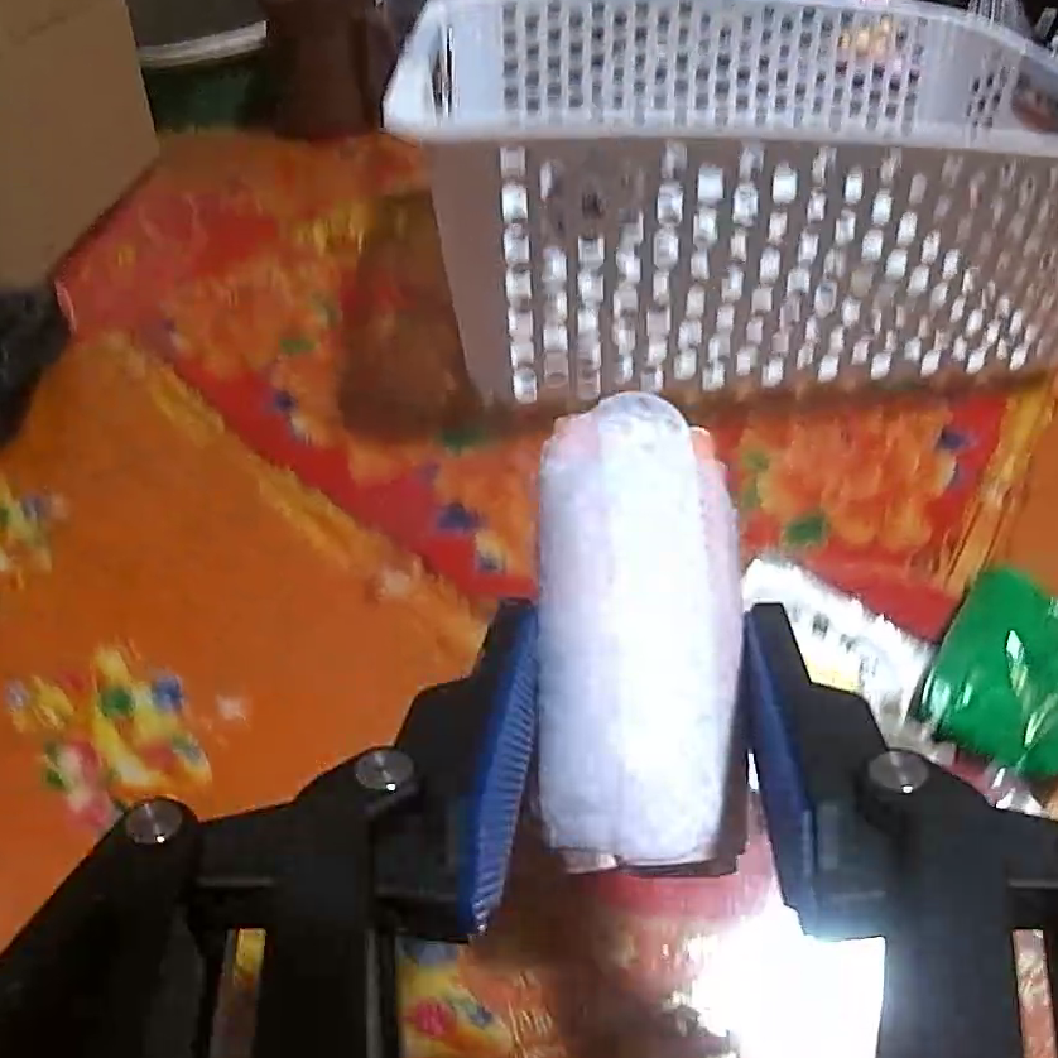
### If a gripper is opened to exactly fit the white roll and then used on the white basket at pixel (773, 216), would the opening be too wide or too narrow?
too narrow

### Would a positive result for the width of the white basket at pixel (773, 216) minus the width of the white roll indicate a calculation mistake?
no

